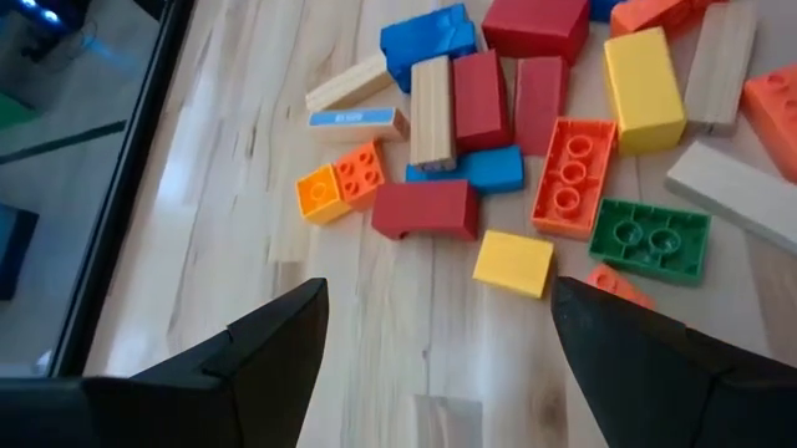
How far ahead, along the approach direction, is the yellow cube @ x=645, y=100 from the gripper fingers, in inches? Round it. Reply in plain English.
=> The yellow cube @ x=645, y=100 lies ahead of the gripper tips, along the gripper axis, by 5 inches.
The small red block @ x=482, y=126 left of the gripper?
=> no
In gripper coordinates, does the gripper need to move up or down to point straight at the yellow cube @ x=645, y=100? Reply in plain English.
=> In the tool frame, pointing straight at the yellow cube @ x=645, y=100 requires the gripper to move up.
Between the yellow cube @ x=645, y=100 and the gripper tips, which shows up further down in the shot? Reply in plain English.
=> In the shot, the gripper tips appear further down.
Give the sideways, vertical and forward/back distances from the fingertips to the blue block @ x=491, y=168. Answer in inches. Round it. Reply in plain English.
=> Getting the fingertips onto the blue block @ x=491, y=168 requires moving 2 inches right, 0 inches up and 6 inches forward.
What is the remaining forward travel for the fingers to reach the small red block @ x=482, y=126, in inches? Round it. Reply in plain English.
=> Along the gripper's pointing direction, the small red block @ x=482, y=126 lies ahead of the fingertips by 6 inches.
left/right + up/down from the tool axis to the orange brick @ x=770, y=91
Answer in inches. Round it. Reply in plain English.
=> Centering the claw on the orange brick @ x=770, y=91 means moving it 7 inches right and 2 inches up.
